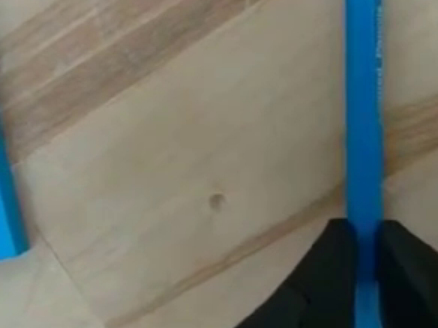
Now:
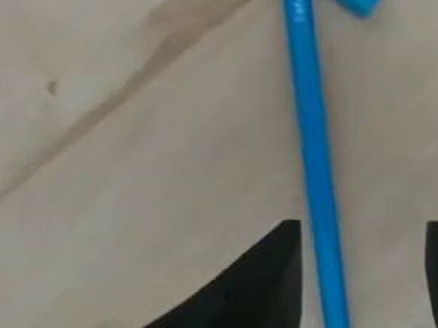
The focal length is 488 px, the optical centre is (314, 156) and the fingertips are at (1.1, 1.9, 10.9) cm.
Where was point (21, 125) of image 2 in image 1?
[174, 239]
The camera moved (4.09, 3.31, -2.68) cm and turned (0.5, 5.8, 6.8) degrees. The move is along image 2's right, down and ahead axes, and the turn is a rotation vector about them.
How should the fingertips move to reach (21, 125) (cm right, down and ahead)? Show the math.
Same point in image 1: (174, 239)
Lens distortion: small
Without the rotation = (174, 239) rotated by (-0.5, -5.8, -6.8) degrees = (130, 266)
Disparity in y = 266 - 125 = 141 px
Pixels from centre = 266 - 156 = 110 px
Depth = (focal length · move down - pixels from centre · move ahead) / disparity = (488 · 3.31 - 110 · (-2.68)) / 141 = (1615.28 - (-294.8)) / 141 = 1910.08 / 141 = 13.5 cm
Right of the camera = (x - centre x) · depth / focal length = (21 - 314) · 13.5 / 488 = -8.1 cm
Down from the camera = (y - centre y) · depth / focal length = (125 - 156) · 13.5 / 488 = -0.9 cm
From the fingertips = (right, down, depth) - fingertips = (-8.1, -0.9, 13.5) - (1.1, 1.9, 10.9) = (-9.2, -2.8, 2.6) cm
Would closing now pinch that exact spot? no
